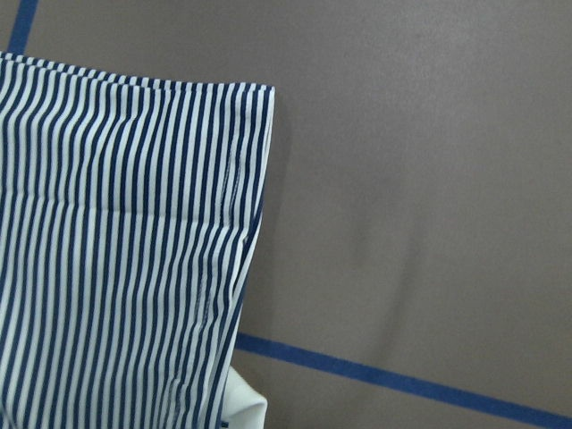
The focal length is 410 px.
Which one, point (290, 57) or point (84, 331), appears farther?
point (290, 57)

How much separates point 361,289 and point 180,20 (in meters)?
0.190

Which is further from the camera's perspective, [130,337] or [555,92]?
[555,92]

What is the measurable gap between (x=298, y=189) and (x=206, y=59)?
9.3 cm

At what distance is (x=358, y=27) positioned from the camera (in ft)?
0.805

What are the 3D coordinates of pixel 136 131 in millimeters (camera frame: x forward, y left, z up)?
(232, 85, 46)

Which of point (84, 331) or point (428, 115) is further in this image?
point (428, 115)

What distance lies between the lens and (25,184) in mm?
229

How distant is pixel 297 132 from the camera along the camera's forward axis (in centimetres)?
24.2

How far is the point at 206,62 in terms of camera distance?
24.2 centimetres

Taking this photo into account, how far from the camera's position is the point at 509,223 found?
0.802 ft

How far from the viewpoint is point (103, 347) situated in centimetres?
22.3

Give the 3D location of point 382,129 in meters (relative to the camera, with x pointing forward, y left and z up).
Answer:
(0.244, -0.056, 0.050)

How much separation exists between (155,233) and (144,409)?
94 mm

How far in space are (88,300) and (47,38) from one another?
0.502ft

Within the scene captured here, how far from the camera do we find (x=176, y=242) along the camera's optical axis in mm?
228

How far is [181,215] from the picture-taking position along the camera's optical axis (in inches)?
9.09

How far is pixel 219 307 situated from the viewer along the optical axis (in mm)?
218

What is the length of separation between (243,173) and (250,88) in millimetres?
51

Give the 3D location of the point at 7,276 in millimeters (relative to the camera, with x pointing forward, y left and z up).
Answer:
(224, 152, -34)

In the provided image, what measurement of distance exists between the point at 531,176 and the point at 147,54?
9.36 inches
